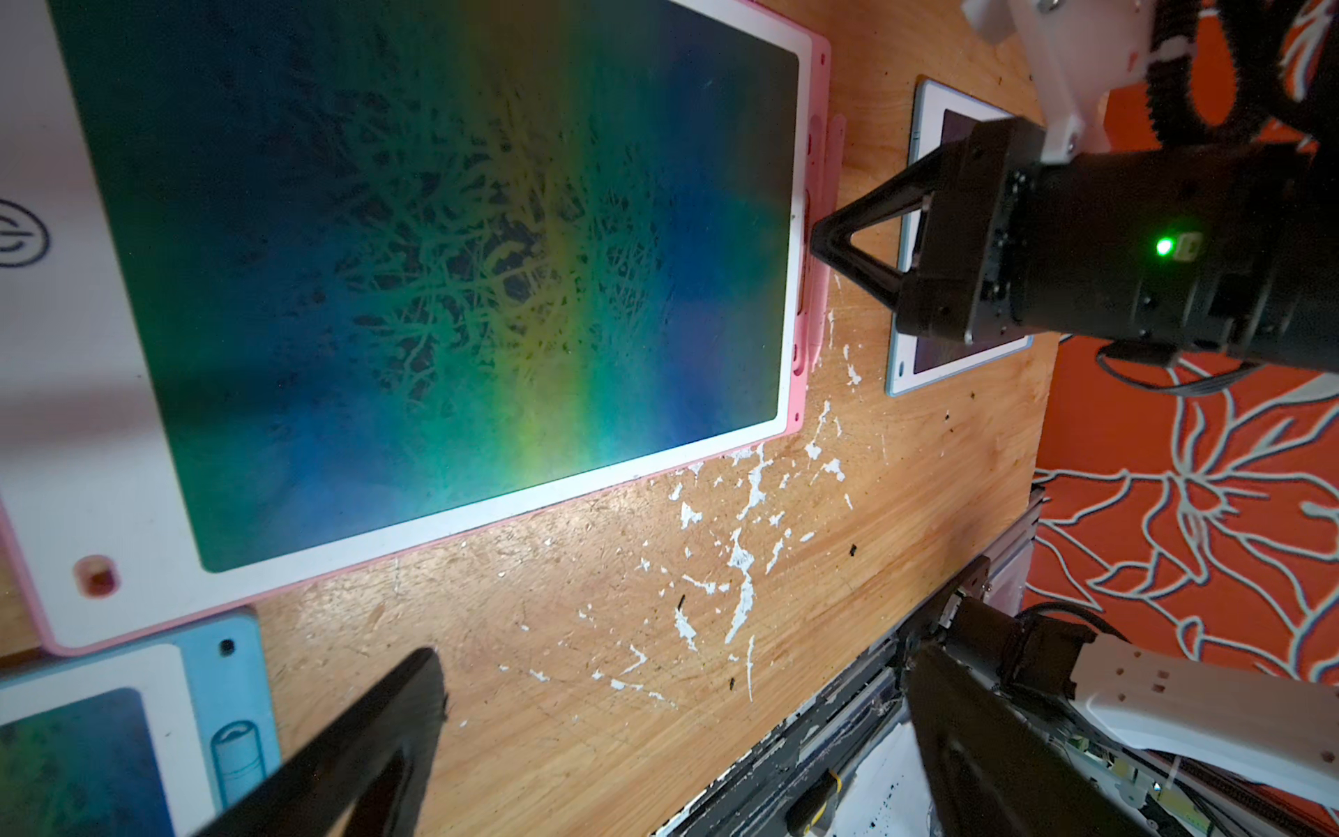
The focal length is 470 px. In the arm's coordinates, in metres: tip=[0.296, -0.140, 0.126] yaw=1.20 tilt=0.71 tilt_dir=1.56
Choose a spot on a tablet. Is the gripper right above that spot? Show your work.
Tablet: pixel (402, 251)
Where the gripper would land: (499, 499)
Error right in the picture ~ -0.022 m
Error up in the picture ~ 0.082 m
Picture right, in the arm's axes = (cos(yaw), sin(yaw)) = (cos(1.20), sin(1.20)) = (0.362, 0.932)
Picture up, in the arm's axes = (-sin(yaw), cos(yaw)) = (-0.932, 0.362)
Move = error right * picture right + error up * picture up = -0.022 * (0.362, 0.932) + 0.082 * (-0.932, 0.362) = (-0.084, 0.009) m
Goal = tip + move = (0.296, -0.140) + (-0.084, 0.009) = (0.212, -0.131) m
Distance to move = sqrt((-0.084)**2 + 0.009**2) = 0.084 m
Lined up (within 0.02 m)? 0.084 >= 0.02, so no
